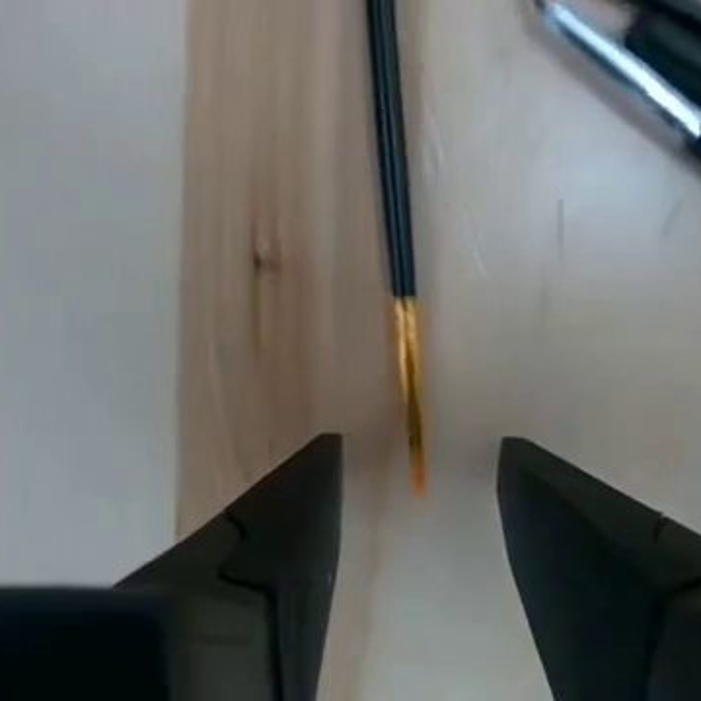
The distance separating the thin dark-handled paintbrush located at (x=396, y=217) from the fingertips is 42 mm.
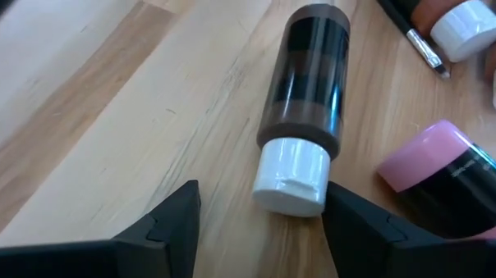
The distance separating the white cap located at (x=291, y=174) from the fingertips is 26 mm.
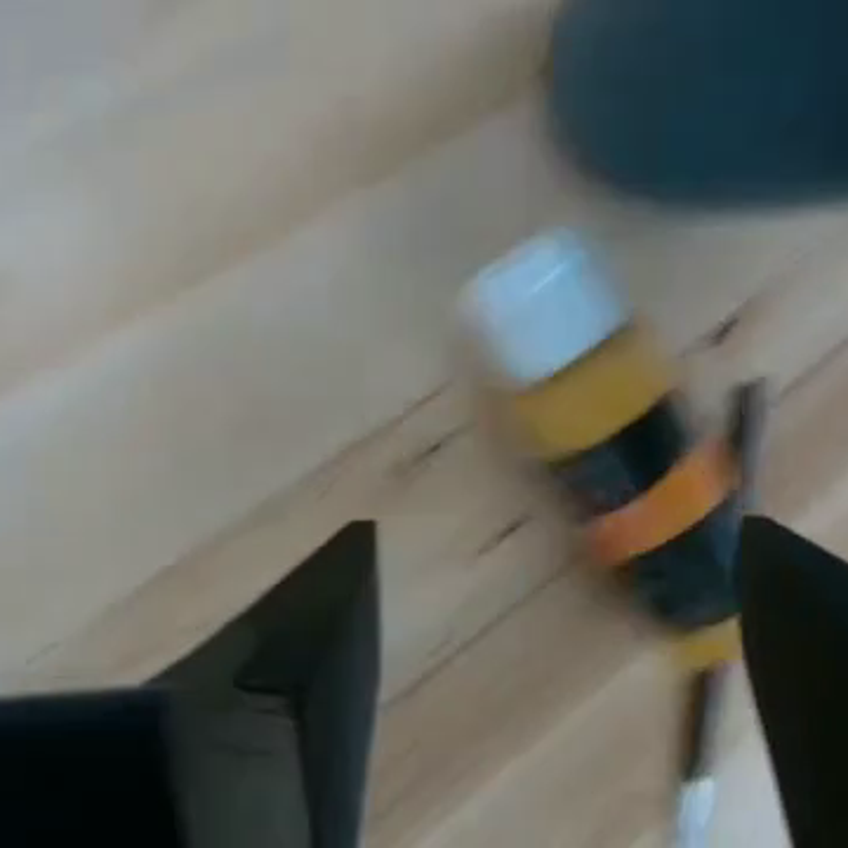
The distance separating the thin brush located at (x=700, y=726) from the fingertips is 122 mm.
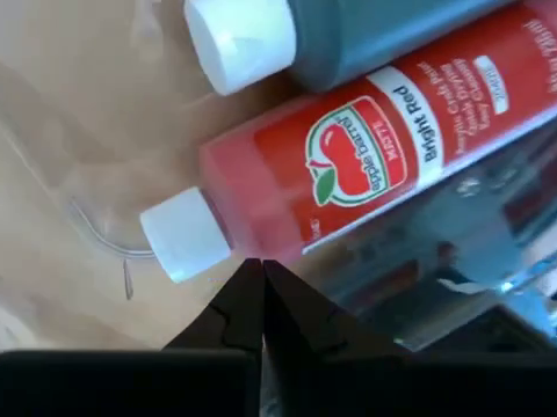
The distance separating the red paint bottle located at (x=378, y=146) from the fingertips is 52 mm.
